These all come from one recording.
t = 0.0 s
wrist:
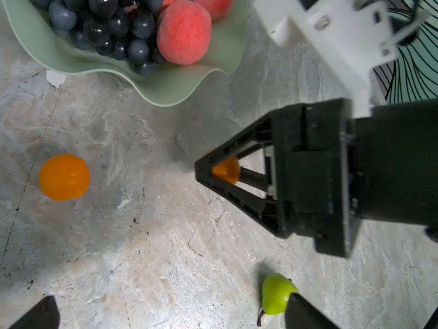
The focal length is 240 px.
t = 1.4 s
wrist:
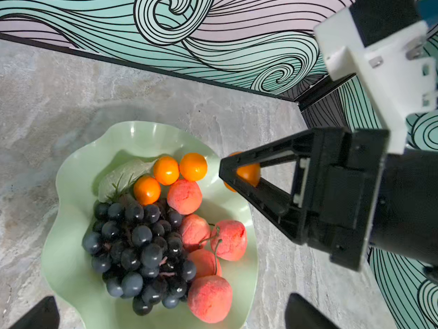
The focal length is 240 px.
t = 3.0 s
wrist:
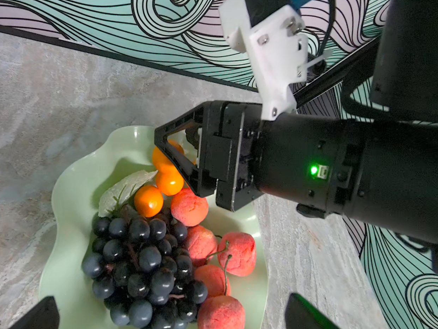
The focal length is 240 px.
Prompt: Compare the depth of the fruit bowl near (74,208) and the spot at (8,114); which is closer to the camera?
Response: fruit bowl near (74,208)

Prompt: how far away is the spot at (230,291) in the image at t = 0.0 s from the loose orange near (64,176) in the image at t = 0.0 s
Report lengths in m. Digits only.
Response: 0.173

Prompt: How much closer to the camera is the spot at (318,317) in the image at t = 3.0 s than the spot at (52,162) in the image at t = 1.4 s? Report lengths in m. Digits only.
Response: 0.146

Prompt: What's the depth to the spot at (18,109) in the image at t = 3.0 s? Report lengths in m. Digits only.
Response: 0.208

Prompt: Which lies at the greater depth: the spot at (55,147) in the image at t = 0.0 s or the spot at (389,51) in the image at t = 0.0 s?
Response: spot at (55,147) in the image at t = 0.0 s

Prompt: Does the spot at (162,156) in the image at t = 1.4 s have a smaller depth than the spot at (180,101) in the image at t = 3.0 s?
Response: yes

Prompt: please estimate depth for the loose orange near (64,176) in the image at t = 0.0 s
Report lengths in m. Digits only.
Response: 0.138

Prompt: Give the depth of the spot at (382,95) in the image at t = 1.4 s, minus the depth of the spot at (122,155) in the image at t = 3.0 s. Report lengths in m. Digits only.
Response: -0.062

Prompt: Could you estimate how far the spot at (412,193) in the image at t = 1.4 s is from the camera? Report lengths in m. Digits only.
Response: 0.137

